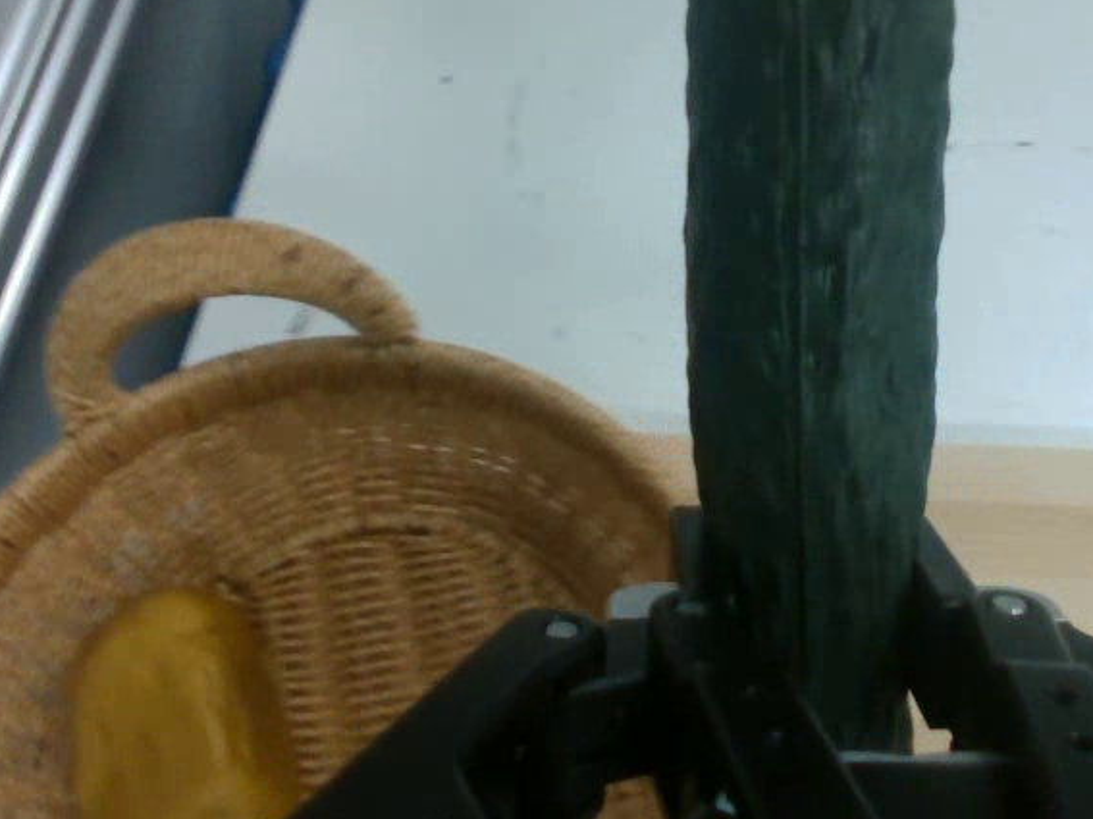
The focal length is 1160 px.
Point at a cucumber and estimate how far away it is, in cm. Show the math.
Location: (814, 286)
Edge pixels: (686, 322), (935, 323)
Apparent span = √((935 − 686)² + (323 − 322)²) = 249 px
Real span ≈ 3.0 cm
Distance = focal length × real span / apparent span = 1160 × 3.0 / 249 = 14.0 cm
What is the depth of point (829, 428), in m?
0.14
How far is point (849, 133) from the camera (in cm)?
12.6
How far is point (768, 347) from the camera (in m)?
0.14
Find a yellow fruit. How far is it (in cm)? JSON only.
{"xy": [155, 710], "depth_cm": 34.3}
